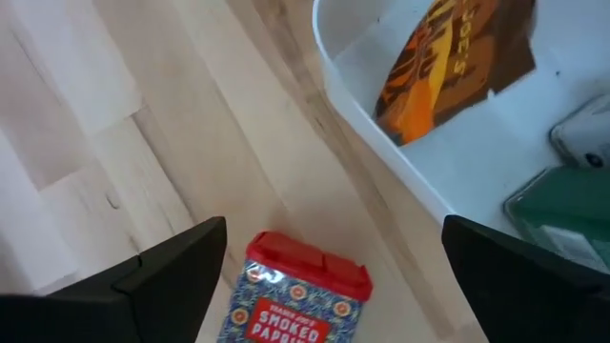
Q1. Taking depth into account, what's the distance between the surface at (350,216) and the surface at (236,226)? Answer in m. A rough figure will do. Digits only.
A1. 0.07

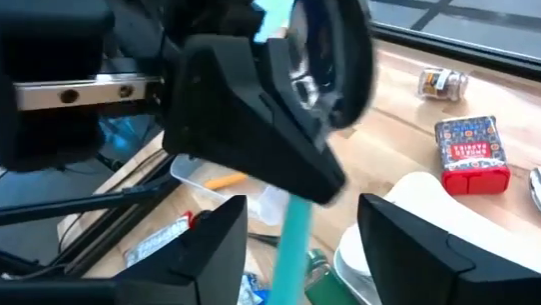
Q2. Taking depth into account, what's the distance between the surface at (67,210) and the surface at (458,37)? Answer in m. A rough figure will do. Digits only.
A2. 1.85

